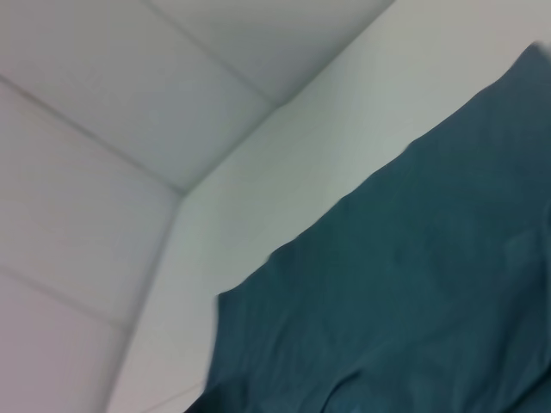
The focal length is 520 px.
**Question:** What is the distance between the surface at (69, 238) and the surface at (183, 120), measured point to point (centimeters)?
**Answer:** roughly 33.9cm

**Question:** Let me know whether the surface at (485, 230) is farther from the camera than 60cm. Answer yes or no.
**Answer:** no

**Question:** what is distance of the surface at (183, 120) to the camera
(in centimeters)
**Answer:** roughly 111.9cm

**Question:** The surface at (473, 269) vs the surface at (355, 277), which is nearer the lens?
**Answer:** the surface at (473, 269)

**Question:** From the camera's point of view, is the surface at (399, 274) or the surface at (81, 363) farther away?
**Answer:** the surface at (81, 363)

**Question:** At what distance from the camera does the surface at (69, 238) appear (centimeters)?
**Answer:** roughly 107.2cm

